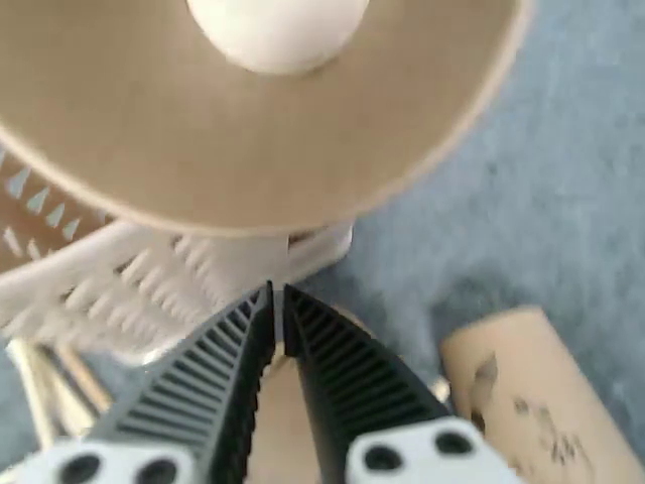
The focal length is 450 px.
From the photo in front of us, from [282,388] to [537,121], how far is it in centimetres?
19.7

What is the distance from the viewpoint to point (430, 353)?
223 mm

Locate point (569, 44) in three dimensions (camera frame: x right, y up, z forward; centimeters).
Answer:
(14.3, 11.7, 26.3)

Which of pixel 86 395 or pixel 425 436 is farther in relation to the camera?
pixel 86 395

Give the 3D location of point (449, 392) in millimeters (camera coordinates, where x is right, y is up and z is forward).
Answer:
(60, -68, 215)

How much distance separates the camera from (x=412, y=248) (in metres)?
0.235

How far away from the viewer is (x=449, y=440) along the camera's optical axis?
0.252 feet

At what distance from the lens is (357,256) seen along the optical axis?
233 mm

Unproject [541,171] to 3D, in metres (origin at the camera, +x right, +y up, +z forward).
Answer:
(0.118, 0.041, 0.245)

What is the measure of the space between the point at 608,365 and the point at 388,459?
19.7cm

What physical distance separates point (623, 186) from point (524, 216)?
57 mm

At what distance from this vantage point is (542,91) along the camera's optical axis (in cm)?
25.6

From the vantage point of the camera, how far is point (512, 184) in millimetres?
244

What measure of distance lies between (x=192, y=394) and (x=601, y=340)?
0.212 metres

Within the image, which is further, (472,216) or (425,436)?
(472,216)

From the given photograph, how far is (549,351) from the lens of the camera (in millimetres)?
199

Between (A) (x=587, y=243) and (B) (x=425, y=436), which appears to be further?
(A) (x=587, y=243)

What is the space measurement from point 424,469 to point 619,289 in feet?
0.688

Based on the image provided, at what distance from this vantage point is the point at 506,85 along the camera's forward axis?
25.7cm

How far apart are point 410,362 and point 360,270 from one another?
51 mm

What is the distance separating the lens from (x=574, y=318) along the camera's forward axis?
0.748 ft
